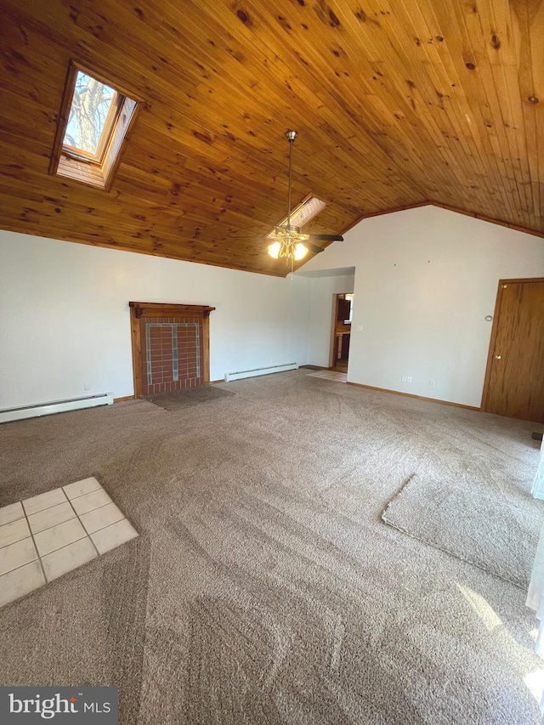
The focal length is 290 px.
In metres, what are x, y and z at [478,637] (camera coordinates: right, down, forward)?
(0.98, 1.30, 1.39)

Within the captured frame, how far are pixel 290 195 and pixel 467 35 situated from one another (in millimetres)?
2875

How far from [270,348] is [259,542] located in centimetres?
567

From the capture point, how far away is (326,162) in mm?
3805

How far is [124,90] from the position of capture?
8.34 feet

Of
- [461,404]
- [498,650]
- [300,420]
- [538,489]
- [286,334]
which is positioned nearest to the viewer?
[498,650]

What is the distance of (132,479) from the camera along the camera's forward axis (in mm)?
2633

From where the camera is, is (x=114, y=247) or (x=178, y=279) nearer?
(x=114, y=247)

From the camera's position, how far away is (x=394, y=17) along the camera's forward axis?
1604mm

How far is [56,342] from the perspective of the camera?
4188 mm

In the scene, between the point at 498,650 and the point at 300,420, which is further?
the point at 300,420

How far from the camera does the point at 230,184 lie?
4.00 m

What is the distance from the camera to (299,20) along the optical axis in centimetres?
188

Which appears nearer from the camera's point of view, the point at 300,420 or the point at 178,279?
the point at 300,420

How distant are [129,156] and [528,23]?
3.35 m

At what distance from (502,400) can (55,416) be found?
668 cm

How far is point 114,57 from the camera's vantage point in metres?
2.26

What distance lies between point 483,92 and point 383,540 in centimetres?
299

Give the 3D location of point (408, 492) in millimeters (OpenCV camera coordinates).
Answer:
(1172, 1117, 2521)

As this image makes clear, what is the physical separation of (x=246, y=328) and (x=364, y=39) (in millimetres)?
5184

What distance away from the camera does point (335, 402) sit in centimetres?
508

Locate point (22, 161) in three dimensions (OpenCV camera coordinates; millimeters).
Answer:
(-2492, -2004, 2932)

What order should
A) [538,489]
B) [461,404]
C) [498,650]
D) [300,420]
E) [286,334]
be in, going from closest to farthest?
[498,650] → [538,489] → [300,420] → [461,404] → [286,334]
